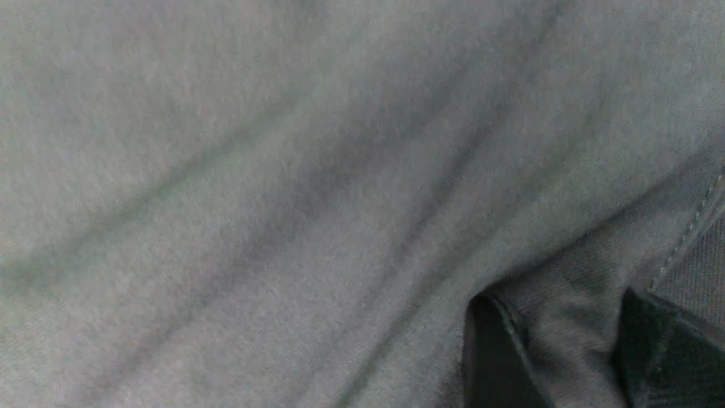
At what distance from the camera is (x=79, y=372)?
0.109 m

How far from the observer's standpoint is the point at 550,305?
0.382 ft

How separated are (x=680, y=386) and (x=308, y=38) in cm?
10.1

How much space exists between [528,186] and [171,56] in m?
0.084

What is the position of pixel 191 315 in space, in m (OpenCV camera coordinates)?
(-0.038, 0.023, 0.112)

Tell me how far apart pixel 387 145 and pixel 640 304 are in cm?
6.4

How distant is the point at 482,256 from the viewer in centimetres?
11.7

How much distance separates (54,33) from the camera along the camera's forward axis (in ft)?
0.350

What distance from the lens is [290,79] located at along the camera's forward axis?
112 mm

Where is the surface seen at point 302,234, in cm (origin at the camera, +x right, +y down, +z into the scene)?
(-1.4, 0.6, 11.5)

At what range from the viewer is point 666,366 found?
0.322 ft

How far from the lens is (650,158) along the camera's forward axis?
0.117 m

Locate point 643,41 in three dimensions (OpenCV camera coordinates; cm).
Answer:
(6.4, -3.9, 11.8)

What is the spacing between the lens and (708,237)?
11.9 cm

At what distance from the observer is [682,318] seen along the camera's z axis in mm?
117

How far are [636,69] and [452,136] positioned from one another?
46 millimetres

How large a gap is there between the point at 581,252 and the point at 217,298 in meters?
0.083

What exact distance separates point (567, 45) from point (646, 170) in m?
0.034
